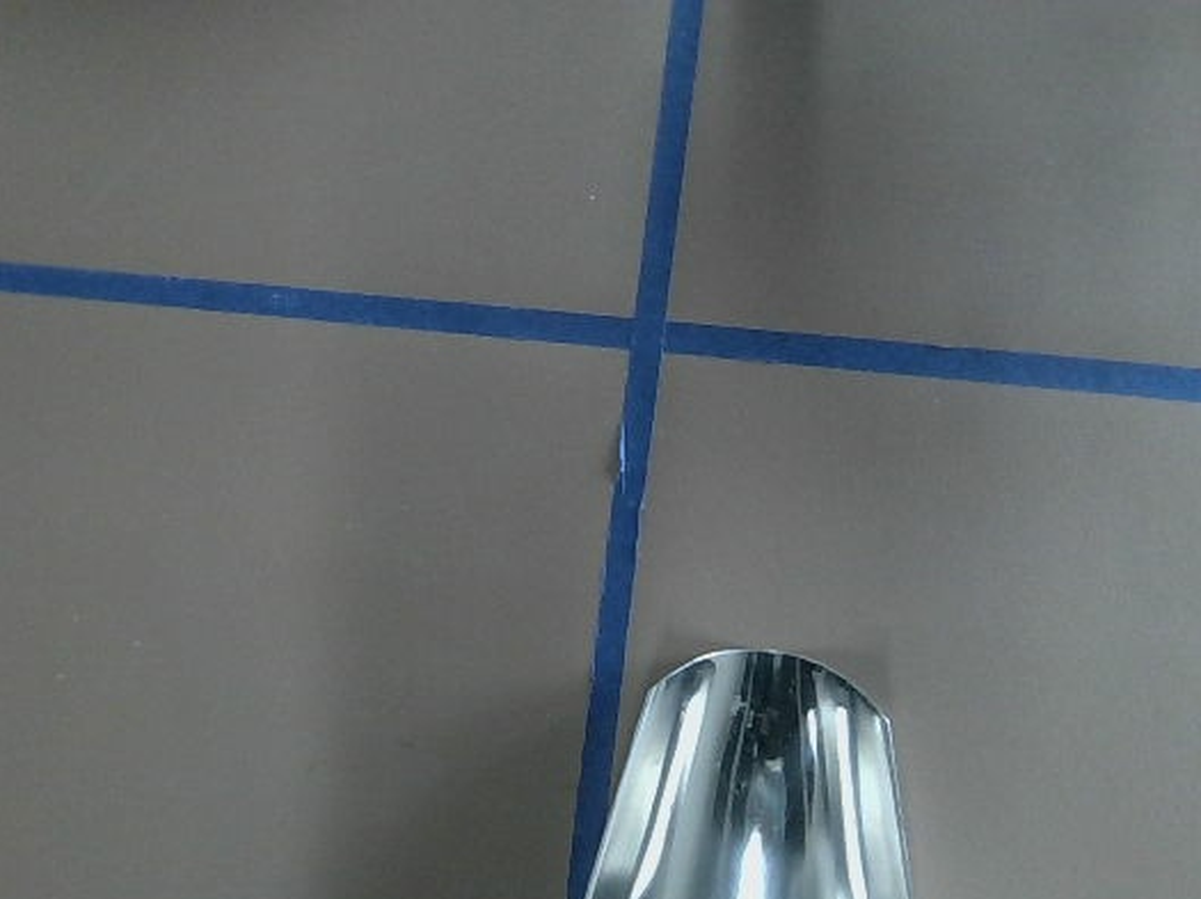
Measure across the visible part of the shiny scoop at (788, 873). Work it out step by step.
True span ≈ 9.4 cm
Edge pixels: (591, 873), (909, 873)
Apparent span = 909 − 591 = 318 px
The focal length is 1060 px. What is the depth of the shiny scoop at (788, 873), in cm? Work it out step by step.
Depth = focal length × true span / apparent span = 1060 × 9.4 / 318 = 31.3 cm
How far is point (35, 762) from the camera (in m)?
0.358
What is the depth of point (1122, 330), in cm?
31.9
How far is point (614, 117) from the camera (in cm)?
33.7
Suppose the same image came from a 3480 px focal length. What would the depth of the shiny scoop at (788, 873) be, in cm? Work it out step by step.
Depth = focal length × true span / apparent span = 3480 × 9.4 / 318 = 102.9 cm
